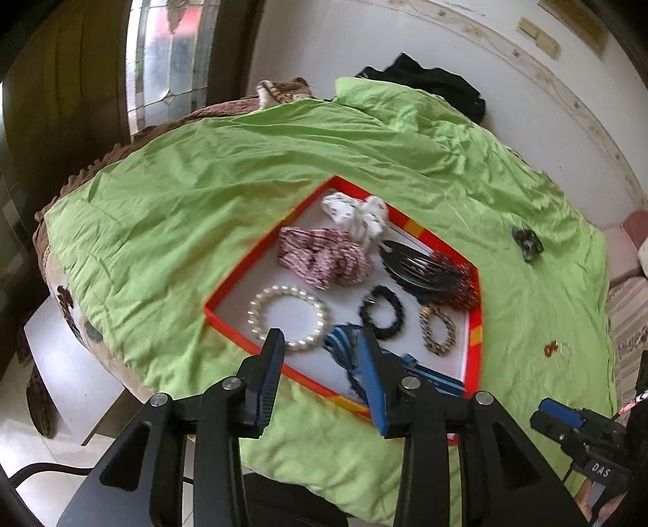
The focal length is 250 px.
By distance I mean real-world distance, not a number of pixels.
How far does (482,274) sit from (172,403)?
450 millimetres

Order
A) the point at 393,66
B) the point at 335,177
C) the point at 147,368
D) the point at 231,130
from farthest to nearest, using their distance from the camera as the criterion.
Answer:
the point at 393,66 > the point at 231,130 > the point at 335,177 > the point at 147,368

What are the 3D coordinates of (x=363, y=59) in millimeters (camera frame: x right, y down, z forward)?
(161, -814, 690)

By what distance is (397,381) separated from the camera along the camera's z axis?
79mm

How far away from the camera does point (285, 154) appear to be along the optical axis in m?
0.37

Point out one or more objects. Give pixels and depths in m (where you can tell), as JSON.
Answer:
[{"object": "leopard hair tie", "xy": [438, 330]}, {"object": "white scrunchie", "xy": [357, 213], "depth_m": 0.275}, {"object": "white stool", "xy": [65, 365]}, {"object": "dark clip", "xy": [527, 243], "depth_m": 0.453}, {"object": "red-rimmed white tray", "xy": [474, 333], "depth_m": 0.261}, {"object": "pearl bracelet", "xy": [259, 302]}]

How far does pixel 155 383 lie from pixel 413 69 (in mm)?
933

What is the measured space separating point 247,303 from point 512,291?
456 mm

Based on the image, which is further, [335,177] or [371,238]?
[335,177]

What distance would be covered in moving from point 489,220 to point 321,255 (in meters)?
0.49

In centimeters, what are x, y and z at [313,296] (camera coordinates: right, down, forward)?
(-0.8, 2.4, 23.4)

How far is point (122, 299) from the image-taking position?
0.18 m

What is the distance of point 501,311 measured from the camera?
33.0cm

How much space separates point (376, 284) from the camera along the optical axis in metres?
0.27

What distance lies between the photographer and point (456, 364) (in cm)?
24.1

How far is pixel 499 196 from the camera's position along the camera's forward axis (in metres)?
0.52

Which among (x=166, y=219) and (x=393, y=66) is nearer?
(x=166, y=219)

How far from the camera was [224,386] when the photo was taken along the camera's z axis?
0.08 metres
